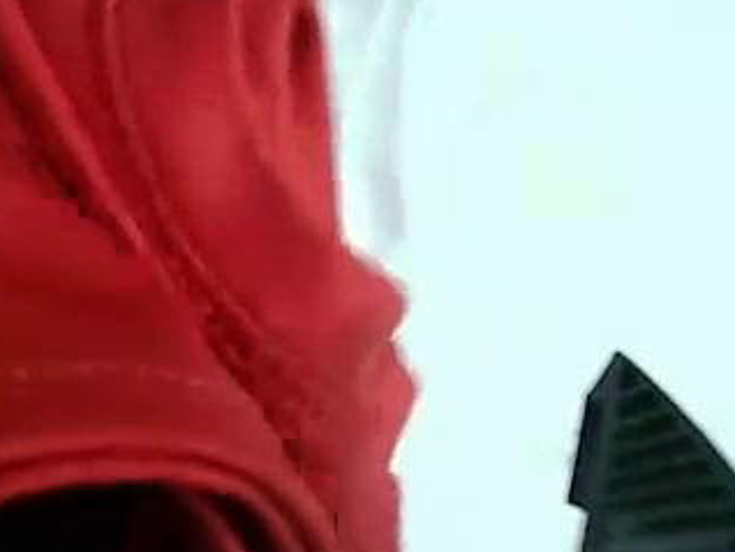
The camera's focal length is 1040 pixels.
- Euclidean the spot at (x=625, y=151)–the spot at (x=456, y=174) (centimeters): 5
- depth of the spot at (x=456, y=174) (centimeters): 25
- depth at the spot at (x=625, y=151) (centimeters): 27
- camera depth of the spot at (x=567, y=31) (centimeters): 27
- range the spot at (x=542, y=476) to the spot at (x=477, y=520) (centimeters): 2
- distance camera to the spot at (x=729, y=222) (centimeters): 28
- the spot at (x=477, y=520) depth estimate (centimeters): 24
